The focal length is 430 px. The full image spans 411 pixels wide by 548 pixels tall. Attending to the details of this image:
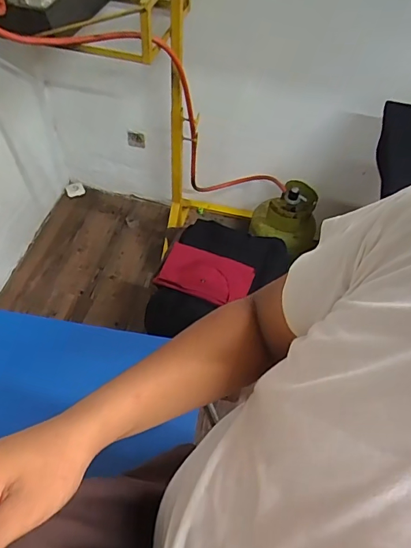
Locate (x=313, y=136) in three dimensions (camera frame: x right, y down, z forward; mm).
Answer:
(398, -507, 1599)

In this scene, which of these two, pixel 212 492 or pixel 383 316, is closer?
pixel 383 316

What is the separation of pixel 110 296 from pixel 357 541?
5.439 feet

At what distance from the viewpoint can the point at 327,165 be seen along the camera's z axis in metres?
1.72

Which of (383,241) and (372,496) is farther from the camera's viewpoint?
(383,241)

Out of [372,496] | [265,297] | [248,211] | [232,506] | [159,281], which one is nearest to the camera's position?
[372,496]

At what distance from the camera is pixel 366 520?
23.2 centimetres

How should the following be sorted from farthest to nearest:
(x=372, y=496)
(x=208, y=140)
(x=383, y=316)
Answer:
(x=208, y=140) → (x=383, y=316) → (x=372, y=496)

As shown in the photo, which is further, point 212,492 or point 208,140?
point 208,140

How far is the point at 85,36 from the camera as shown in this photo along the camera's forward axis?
44.89 inches

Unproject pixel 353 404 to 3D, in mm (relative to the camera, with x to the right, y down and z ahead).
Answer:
(89, 78, 260)

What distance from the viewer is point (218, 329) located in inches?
17.93

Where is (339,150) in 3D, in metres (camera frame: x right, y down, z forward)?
(0.515, -0.475, 1.667)

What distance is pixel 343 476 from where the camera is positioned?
253 mm

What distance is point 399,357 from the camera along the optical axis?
252 mm

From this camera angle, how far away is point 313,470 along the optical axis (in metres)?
0.27

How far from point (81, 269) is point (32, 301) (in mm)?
247

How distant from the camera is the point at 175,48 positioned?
1351mm

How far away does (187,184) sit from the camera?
6.529 feet

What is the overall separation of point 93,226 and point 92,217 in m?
0.06

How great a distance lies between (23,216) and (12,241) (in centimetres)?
12.2

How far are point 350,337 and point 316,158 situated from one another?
1524mm

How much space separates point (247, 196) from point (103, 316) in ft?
2.69
